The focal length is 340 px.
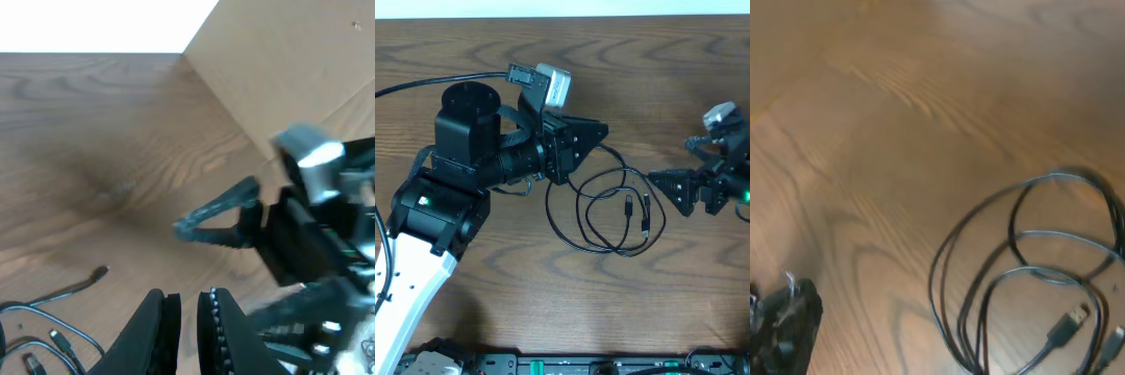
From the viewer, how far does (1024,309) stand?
0.32 metres

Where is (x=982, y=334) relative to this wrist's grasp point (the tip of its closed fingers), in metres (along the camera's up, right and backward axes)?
(-0.110, 0.033, -0.234)

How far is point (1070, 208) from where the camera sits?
13.46 inches

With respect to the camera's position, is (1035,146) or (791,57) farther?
(791,57)

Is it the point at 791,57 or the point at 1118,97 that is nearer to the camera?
the point at 1118,97

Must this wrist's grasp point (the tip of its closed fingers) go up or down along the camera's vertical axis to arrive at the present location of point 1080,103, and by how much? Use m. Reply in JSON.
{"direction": "up", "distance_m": 0.139}

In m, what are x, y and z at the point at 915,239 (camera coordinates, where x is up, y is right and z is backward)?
(-0.065, -0.026, -0.432)

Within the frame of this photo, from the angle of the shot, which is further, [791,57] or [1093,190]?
[791,57]

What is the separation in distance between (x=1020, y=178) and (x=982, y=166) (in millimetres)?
59

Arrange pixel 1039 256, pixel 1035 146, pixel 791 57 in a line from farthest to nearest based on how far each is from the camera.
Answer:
1. pixel 791 57
2. pixel 1035 146
3. pixel 1039 256

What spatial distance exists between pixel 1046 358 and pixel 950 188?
0.23 metres

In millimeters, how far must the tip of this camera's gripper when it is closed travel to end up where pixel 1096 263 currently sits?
252

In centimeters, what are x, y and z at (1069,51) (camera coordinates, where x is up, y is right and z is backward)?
(19.2, 18.6, -45.4)

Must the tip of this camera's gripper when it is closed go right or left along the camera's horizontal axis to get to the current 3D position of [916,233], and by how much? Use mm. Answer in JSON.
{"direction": "left", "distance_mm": 37}

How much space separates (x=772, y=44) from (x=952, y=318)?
790 millimetres

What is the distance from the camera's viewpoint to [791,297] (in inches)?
3.49

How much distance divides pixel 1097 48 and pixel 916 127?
0.29 metres

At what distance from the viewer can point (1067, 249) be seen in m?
0.32

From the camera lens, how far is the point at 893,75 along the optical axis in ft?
2.16

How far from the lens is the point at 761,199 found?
67.4cm

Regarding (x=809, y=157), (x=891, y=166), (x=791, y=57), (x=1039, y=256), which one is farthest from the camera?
(x=791, y=57)

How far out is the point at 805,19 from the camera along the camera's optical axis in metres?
0.85

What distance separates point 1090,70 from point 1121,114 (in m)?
0.09

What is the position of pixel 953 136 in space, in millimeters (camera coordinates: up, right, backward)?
(73, 25, -488)

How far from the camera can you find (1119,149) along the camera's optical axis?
344mm

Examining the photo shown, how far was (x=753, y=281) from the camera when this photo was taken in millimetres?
562

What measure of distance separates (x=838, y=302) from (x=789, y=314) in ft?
1.28
